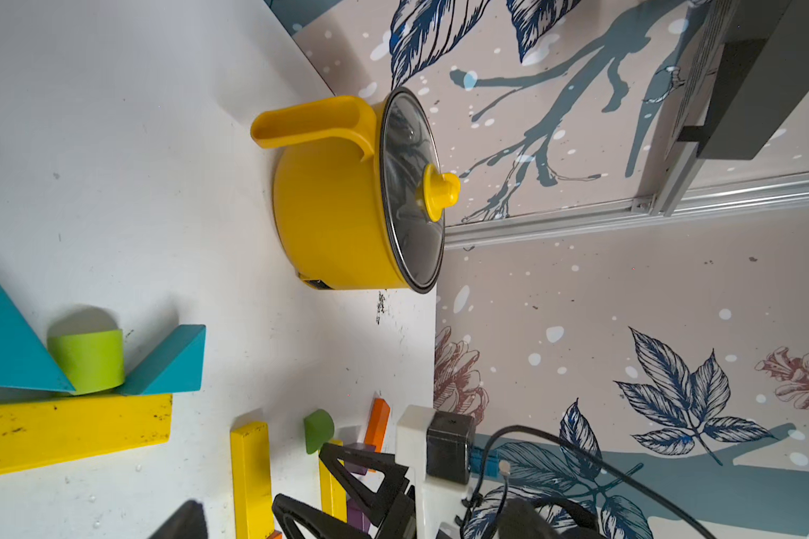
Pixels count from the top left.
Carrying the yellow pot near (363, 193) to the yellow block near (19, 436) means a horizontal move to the left in the frame.
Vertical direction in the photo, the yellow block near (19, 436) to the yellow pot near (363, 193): up.
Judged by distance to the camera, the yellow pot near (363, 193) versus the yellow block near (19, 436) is farther.
